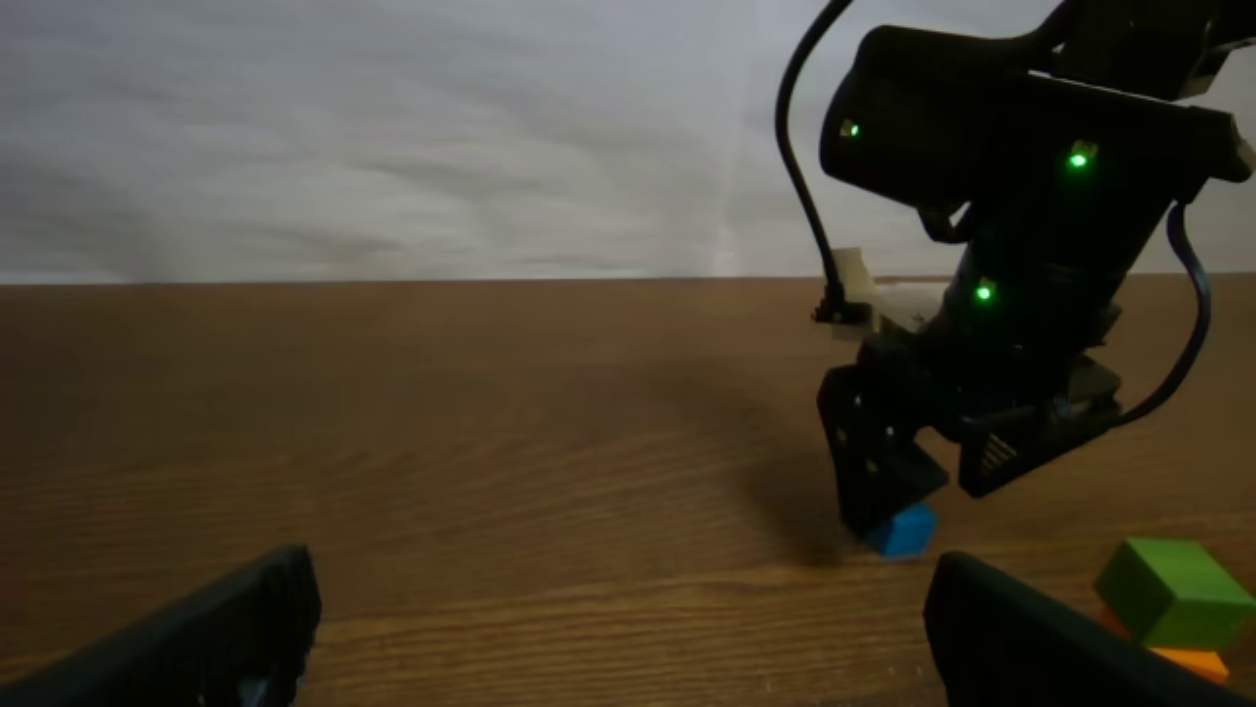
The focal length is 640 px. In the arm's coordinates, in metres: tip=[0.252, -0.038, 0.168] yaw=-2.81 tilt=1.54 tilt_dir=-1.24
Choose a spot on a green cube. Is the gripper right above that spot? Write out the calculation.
Green cube: at (1176, 586)
Spot straight below the gripper: below the picture
Offset right in the picture ≈ 0.202 m
Offset up in the picture ≈ 0.094 m
Picture right, in the arm's axes = (cos(yaw), sin(yaw)) = (cos(-2.81), sin(-2.81)) = (-0.946, -0.326)
Picture up, in the arm's axes = (-sin(yaw), cos(yaw)) = (0.326, -0.946)
Move = offset right × picture right + offset up × picture up = 0.202 × (-0.946, -0.326) + 0.094 × (0.326, -0.946) = (-0.160, -0.155) m
Target = tip + move = (0.252, -0.038) + (-0.160, -0.155) = (0.092, -0.193) m
Distance to move = √((-0.160)² + (-0.155)²) = 0.223 m
Lined up (within 0.02 m)? 0.223 ≥ 0.02, so no
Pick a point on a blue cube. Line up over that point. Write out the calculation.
Blue cube: at (903, 529)
Spot straight below the gripper: below the picture
Offset right in the picture ≈ 0.161 m
Offset up in the picture ≈ 0.192 m
Picture right, in the arm's axes = (cos(yaw), sin(yaw)) = (cos(-2.81), sin(-2.81)) = (-0.946, -0.326)
Picture up, in the arm's axes = (-sin(yaw), cos(yaw)) = (0.326, -0.946)
Move = offset right × picture right + offset up × picture up = 0.161 × (-0.946, -0.326) + 0.192 × (0.326, -0.946) = (-0.090, -0.234) m
Target = tip + move = (0.252, -0.038) + (-0.090, -0.234) = (0.162, -0.272) m
Distance to move = √((-0.090)² + (-0.234)²) = 0.251 m
Lined up to begin with (within 0.02 m)? 0.251 ≥ 0.02, so no
